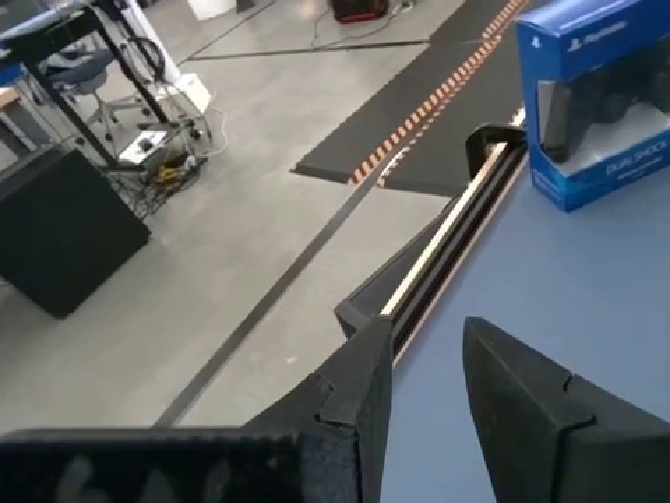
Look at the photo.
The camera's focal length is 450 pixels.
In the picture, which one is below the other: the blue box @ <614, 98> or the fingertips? the fingertips
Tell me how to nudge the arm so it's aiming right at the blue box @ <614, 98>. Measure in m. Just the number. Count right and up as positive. (0.217, 0.051)
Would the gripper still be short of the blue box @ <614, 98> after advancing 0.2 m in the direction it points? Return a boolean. true
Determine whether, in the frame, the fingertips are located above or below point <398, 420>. above
